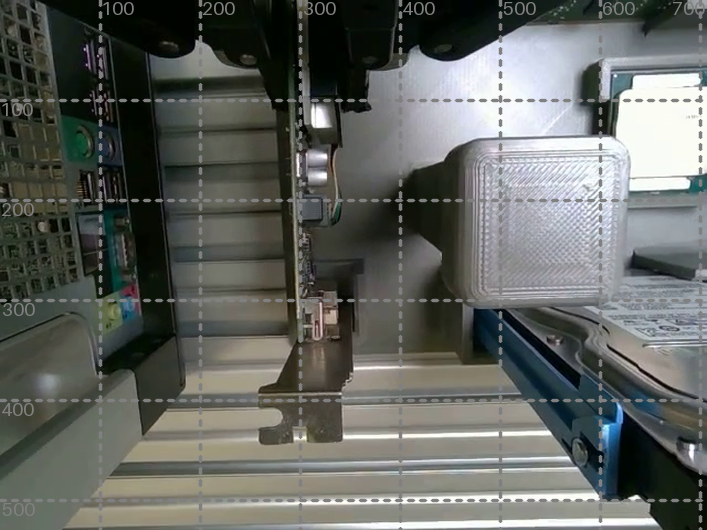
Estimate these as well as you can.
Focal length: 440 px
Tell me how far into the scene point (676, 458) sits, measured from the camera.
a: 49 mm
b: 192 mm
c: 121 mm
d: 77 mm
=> d: 77 mm
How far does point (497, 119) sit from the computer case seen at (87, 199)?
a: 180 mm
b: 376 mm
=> a: 180 mm
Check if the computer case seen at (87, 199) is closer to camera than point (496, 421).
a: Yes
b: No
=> a: Yes
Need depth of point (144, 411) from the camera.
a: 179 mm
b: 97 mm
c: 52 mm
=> a: 179 mm
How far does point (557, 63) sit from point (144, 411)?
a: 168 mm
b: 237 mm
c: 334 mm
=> b: 237 mm
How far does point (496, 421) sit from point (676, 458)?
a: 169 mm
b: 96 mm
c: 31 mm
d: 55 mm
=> a: 169 mm
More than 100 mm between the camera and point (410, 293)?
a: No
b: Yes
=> b: Yes
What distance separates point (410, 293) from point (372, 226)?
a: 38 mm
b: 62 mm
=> a: 38 mm
